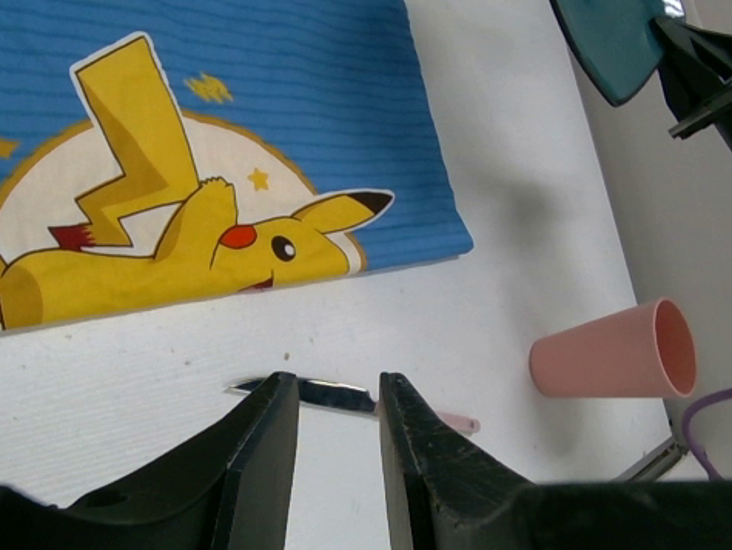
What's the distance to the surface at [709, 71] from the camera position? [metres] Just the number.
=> 0.494
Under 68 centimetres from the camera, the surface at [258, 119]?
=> Yep.
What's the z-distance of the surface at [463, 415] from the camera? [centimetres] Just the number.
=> 50.0
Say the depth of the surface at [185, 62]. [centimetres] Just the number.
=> 39.4
